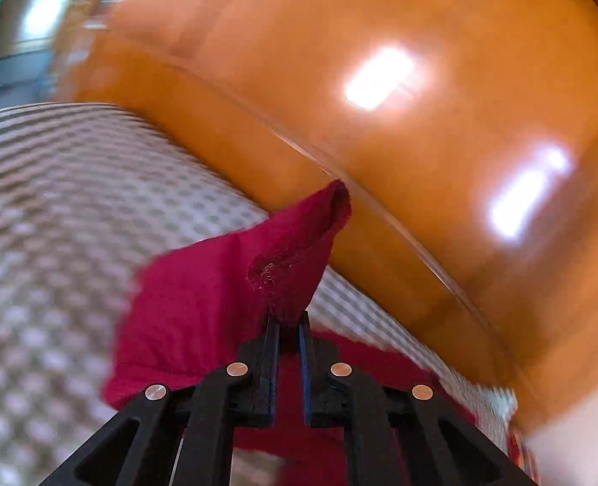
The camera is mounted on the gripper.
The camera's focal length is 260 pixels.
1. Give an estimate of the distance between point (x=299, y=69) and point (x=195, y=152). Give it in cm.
26.5 cm
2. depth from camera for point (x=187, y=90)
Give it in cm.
43.9 cm
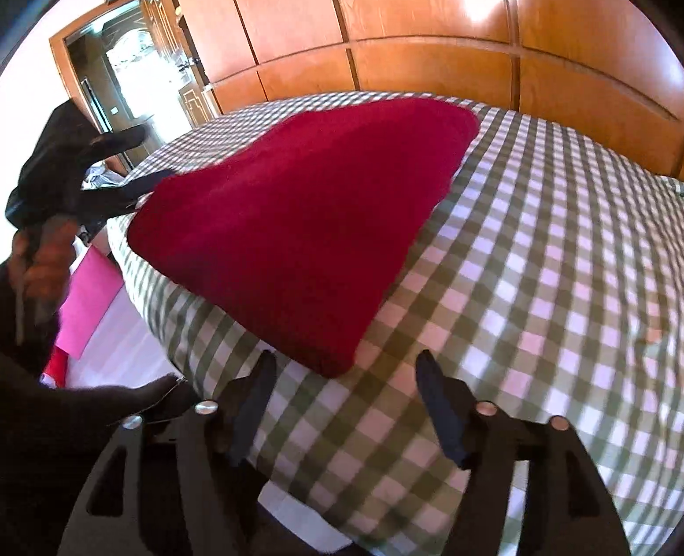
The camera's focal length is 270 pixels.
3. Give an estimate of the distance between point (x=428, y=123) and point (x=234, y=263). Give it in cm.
18.6 cm
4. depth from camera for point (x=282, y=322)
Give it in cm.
14.4 cm
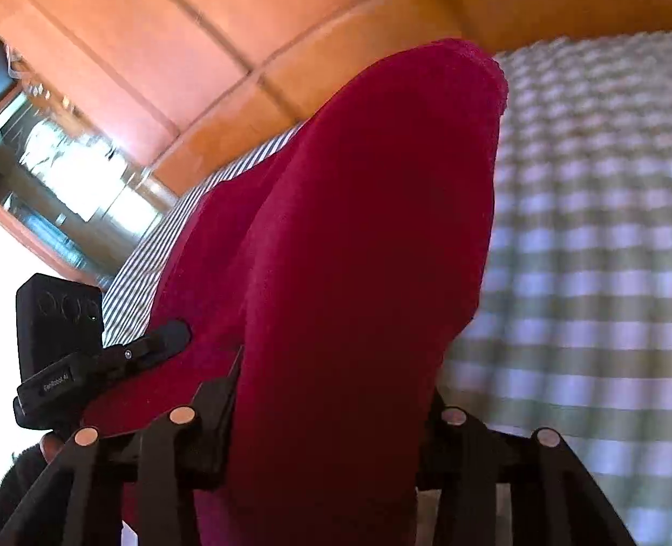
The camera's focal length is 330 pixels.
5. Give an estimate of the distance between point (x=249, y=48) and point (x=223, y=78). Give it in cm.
9.7 cm
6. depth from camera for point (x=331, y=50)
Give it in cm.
44.0 cm
